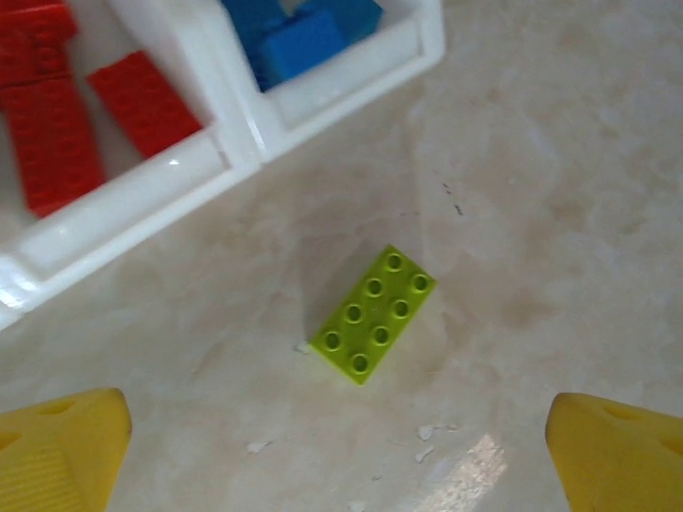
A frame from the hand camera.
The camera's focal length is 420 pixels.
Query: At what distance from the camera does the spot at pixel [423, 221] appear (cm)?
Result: 23.5 cm
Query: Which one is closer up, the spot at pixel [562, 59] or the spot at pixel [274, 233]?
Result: The spot at pixel [274, 233]
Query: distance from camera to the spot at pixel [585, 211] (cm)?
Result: 25.1 cm
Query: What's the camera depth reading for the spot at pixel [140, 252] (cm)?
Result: 21.0 cm
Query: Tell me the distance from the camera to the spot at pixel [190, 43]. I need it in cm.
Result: 15.7 cm
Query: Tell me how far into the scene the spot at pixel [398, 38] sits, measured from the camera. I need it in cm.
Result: 21.1 cm
